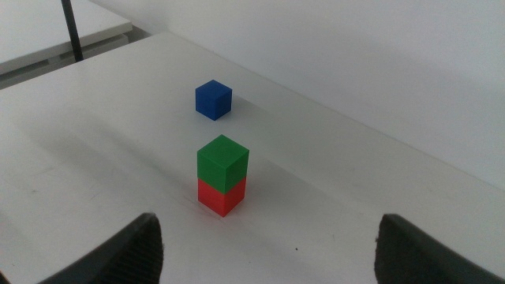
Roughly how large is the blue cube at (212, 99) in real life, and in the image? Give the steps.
Real size ~ 7.7 cm
Opposite edges: (196, 91), (230, 108)
Size in the image = sqrt((230 - 196)**2 + (108 - 91)**2) = 38 px
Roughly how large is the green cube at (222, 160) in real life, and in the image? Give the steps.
Real size ~ 6.8 cm
Opposite edges: (209, 184), (234, 142)
Size in the image = sqrt((234 - 209)**2 + (184 - 142)**2) = 49 px
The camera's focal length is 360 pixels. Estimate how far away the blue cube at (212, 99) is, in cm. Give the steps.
Depth = focal length * real size / size in the image = 360 * 7.7 / 38 = 72.9 cm
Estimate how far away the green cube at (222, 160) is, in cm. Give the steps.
Depth = focal length * real size / size in the image = 360 * 6.8 / 49 = 50.0 cm
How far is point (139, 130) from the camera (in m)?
0.648
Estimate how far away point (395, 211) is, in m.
0.564
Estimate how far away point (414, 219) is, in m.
0.554
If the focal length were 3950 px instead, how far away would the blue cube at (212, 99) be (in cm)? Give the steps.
Depth = focal length * real size / size in the image = 3950 * 7.7 / 38 = 800.4 cm
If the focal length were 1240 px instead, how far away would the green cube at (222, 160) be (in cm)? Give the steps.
Depth = focal length * real size / size in the image = 1240 * 6.8 / 49 = 172.1 cm
